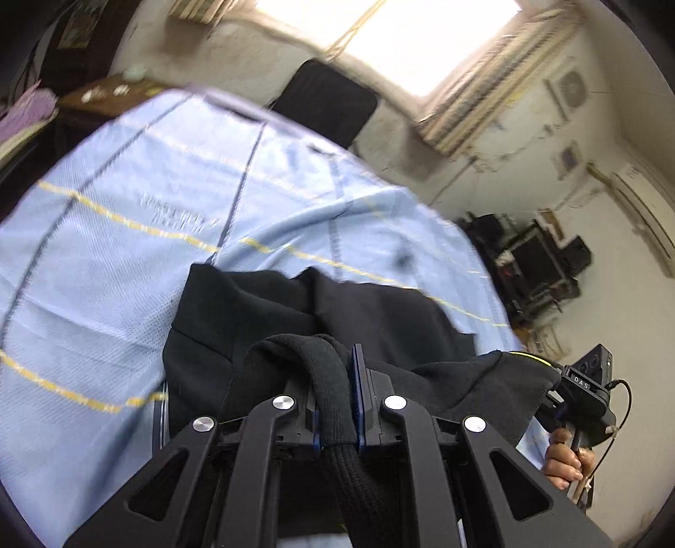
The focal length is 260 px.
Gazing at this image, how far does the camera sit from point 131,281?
0.510ft

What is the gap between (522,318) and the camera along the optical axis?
4.104 feet

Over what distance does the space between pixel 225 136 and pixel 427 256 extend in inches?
17.23

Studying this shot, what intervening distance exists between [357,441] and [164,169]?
1.038ft

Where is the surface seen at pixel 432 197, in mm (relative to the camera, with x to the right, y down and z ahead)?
(573, -540, 1448)

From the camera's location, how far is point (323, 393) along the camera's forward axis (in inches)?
3.44

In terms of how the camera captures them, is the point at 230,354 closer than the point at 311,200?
Yes

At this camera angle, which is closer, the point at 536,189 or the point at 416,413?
the point at 416,413

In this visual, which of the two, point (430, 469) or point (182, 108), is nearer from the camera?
point (430, 469)

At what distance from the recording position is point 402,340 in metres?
0.268

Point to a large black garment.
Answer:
(367, 312)

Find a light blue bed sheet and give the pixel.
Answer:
(110,269)

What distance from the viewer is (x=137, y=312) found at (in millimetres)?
148

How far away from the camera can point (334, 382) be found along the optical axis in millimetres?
93

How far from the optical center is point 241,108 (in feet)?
1.316

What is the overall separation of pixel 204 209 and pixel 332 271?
0.161 meters

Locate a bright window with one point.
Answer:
(422,38)

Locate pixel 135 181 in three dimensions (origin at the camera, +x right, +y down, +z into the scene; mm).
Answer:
(-213, -110, 193)

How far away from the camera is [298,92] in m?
0.922

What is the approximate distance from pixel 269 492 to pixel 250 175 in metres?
0.348
